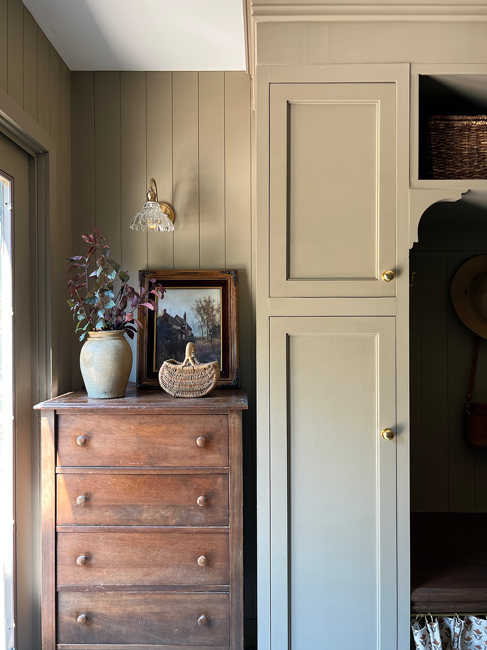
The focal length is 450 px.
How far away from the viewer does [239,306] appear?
2.07 meters

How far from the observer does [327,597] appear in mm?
1483

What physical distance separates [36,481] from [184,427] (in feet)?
2.37

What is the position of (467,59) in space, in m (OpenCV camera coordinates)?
(0.74, -0.88, 1.48)

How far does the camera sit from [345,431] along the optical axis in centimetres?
150

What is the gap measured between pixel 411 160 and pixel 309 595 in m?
1.50

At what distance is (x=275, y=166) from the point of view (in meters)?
1.50

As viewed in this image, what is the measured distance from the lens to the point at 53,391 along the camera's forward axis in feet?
6.08

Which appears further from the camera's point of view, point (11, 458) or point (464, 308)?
point (464, 308)

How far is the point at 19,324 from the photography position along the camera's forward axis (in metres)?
1.74

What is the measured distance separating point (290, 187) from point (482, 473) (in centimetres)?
162

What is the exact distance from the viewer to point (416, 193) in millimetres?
1498

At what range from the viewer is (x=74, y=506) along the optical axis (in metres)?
1.58

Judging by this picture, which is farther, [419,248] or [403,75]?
[419,248]

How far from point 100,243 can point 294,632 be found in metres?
1.74

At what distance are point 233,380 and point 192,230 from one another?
721 mm

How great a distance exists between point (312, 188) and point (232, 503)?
1129 mm

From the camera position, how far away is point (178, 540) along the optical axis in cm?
158

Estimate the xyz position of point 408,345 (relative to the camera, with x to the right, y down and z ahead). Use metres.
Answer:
(0.56, 0.07, 1.50)

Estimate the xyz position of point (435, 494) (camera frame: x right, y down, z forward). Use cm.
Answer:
(90, 79, 209)

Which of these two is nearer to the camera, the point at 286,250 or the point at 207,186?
the point at 286,250
